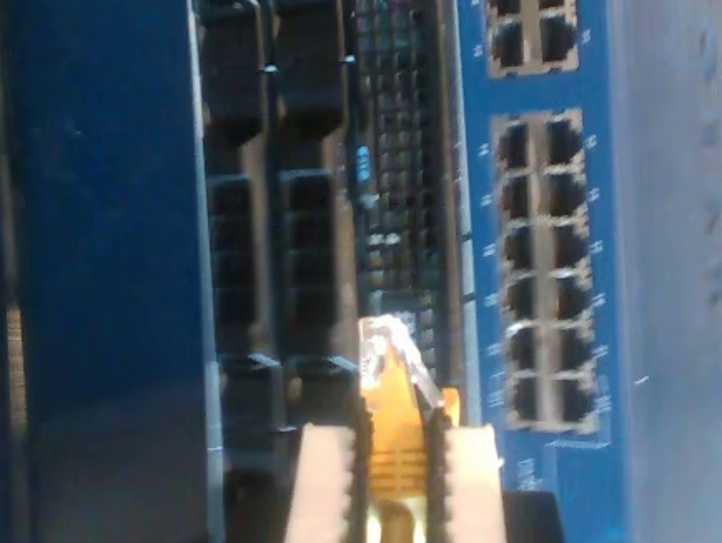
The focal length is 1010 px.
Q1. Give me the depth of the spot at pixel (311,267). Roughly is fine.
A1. ~298 mm

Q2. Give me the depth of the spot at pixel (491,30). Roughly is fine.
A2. ~277 mm

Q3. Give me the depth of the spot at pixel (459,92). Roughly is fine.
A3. ~281 mm

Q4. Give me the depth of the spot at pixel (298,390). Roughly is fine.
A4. ~306 mm

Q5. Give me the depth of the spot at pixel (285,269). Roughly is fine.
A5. ~301 mm

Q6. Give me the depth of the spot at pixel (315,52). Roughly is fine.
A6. ~293 mm

